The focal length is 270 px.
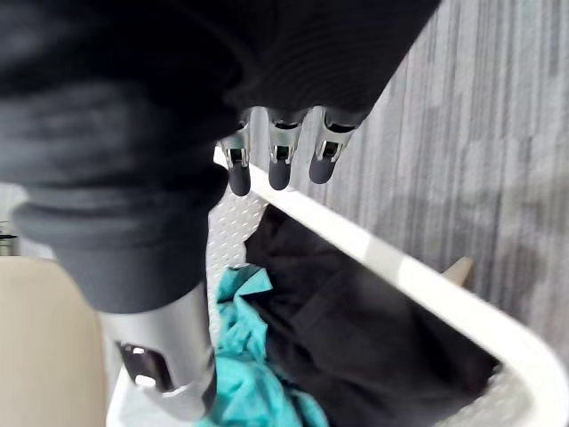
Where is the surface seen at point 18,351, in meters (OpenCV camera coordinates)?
(-0.287, 0.138, 0.292)

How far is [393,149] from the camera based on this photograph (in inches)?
25.14

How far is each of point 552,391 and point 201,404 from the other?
0.193 m

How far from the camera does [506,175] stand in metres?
0.509

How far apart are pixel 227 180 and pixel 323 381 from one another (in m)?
0.263

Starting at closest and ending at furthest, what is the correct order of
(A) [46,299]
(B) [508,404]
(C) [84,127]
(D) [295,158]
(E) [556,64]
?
(C) [84,127] < (B) [508,404] < (A) [46,299] < (E) [556,64] < (D) [295,158]

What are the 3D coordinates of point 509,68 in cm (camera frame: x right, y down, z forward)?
(44.4, -30.4, 50.3)

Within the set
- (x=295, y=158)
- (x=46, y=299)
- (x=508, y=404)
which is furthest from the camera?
(x=295, y=158)

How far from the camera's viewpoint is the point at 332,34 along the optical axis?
57mm

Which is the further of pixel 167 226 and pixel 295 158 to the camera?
pixel 295 158

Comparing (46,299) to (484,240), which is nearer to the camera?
(46,299)

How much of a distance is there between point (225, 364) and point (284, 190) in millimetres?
216

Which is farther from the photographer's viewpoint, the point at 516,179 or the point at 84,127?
the point at 516,179

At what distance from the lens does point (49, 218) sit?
0.159 ft

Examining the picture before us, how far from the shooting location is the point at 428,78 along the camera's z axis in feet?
1.941

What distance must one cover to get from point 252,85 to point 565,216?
25.32 inches

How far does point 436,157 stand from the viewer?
1.909 feet

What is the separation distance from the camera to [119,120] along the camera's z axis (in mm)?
40

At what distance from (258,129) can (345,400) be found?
0.842 meters

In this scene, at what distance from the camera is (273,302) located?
30.8cm

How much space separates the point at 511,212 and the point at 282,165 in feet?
1.784

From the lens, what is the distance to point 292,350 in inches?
11.45

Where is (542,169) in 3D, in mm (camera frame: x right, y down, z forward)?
(478, -104, 476)
